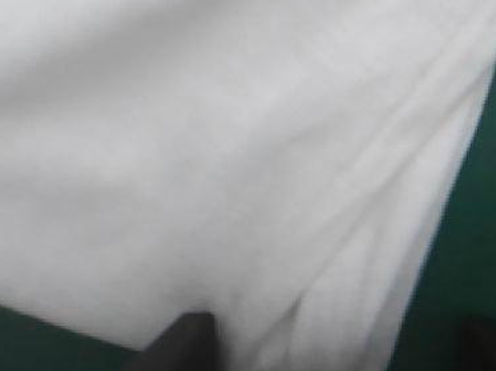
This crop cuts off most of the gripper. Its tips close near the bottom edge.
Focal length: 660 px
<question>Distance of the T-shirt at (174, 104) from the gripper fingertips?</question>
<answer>About 0.056 m.</answer>
